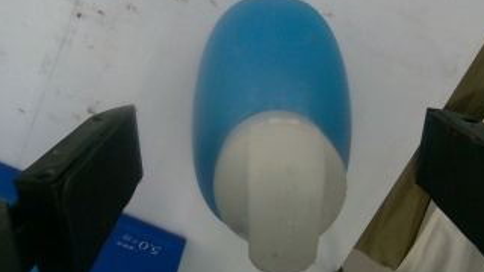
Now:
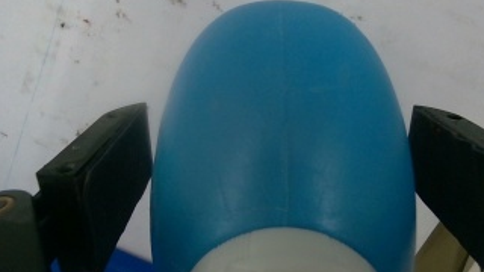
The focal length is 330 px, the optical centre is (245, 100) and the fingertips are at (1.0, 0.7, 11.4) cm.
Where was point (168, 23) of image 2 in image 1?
[171, 15]
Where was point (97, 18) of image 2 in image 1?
[110, 10]
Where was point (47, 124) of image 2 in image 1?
[62, 102]
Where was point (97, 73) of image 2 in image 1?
[108, 57]
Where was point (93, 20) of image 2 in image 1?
[106, 11]
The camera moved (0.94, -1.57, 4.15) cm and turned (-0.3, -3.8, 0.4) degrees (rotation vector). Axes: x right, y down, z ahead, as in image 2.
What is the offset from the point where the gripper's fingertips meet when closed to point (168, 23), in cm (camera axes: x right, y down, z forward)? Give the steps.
In image 1: (171, 15)
Lens distortion: small
With the camera's turn undone = (171, 15) rotated by (0.3, 3.8, -0.4) degrees = (193, 15)
Disparity in x = 193 − 168 = 25 px
Pixels from centre = 193 − 245 = -52 px
Depth = (focal length × move right − pixels from centre × move ahead) / disparity = (330 × 0.94 − (-52) × 4.15) / 25 = (310.2 − (-215.8)) / 25 = 526 / 25 = 21.0 cm
Right of the camera = (x − centre x) × depth / focal length = (168 − 245) × 21.0 / 330 = -4.9 cm
Down from the camera = (y − centre y) × depth / focal length = (23 − 100) × 21.0 / 330 = -4.9 cm
Offset = (right, down, depth) − fingertips = (-4.9, -4.9, 21.0) − (1.0, 0.7, 11.4) = (-5.9, -5.6, 9.6) cm
Between the fingers? no
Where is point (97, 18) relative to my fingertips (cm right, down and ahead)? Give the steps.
In image 1: (110, 10)
Lens distortion: small
With the camera's turn undone = (110, 10) rotated by (0.3, 3.8, -0.4) degrees = (134, 11)
Disparity in x = 134 − 97 = 37 px
Pixels from centre = 134 − 245 = -111 px
Depth = (focal length × move right − pixels from centre × move ahead) / disparity = (330 × 0.94 − (-111) × 4.15) / 37 = (310.2 − (-460.65)) / 37 = 770.85 / 37 = 20.8 cm
Right of the camera = (x − centre x) × depth / focal length = (97 − 245) × 20.8 / 330 = -9.3 cm
Down from the camera = (y − centre y) × depth / focal length = (18 − 100) × 20.8 / 330 = -5.2 cm
Offset = (right, down, depth) − fingertips = (-9.3, -5.2, 20.8) − (1.0, 0.7, 11.4) = (-10.3, -5.9, 9.4) cm
Between the fingers? no
